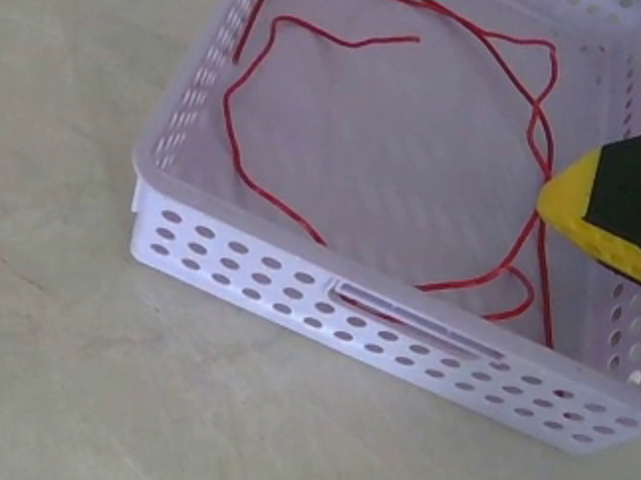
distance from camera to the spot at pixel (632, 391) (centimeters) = 32
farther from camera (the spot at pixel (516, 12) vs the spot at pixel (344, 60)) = spot at pixel (516, 12)
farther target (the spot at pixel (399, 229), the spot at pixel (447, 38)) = spot at pixel (447, 38)
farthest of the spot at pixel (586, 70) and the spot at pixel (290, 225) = spot at pixel (586, 70)
